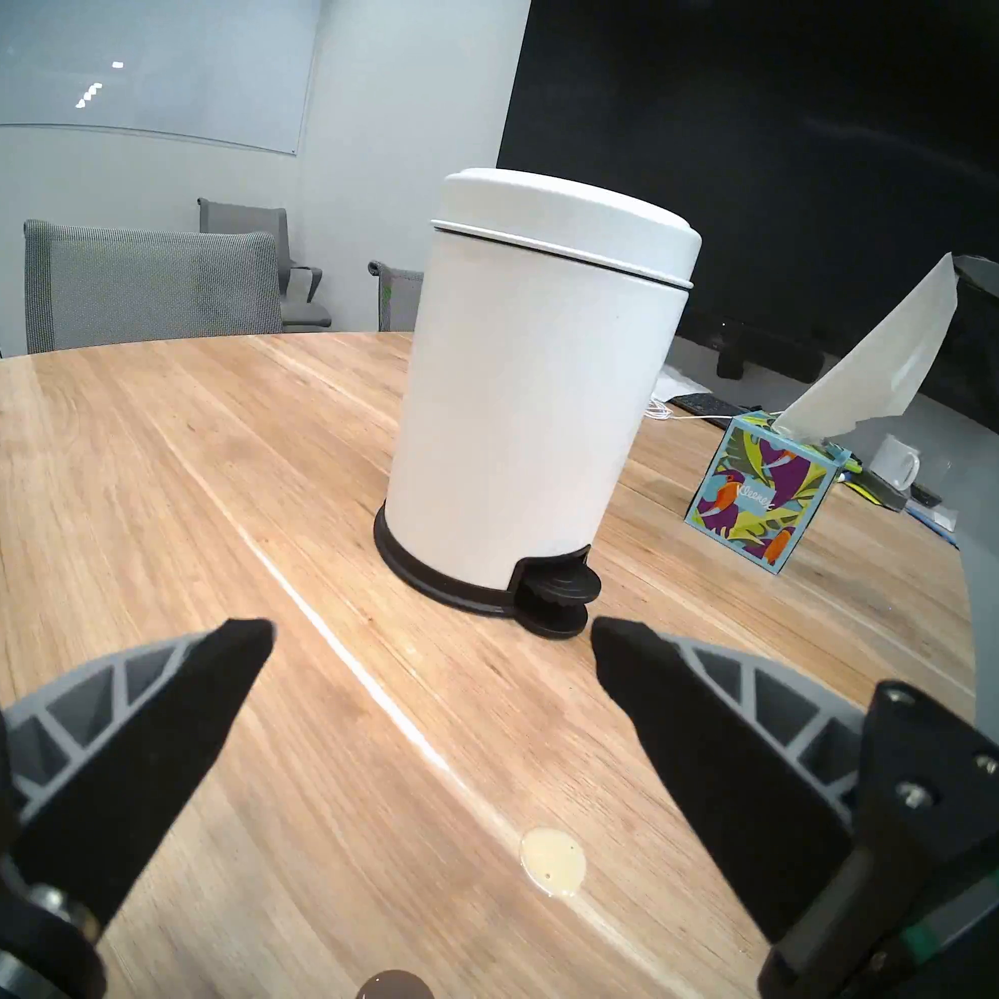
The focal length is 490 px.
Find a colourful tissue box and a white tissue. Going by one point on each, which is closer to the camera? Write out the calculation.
Colourful tissue box: at (764, 487), depth ≈ 46.8 cm
White tissue: at (876, 379), depth ≈ 35.0 cm
Compare the depths: 35.0 < 46.8
Closer to the camera: white tissue
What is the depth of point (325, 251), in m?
2.285
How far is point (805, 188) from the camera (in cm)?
87.8
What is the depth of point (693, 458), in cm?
75.0
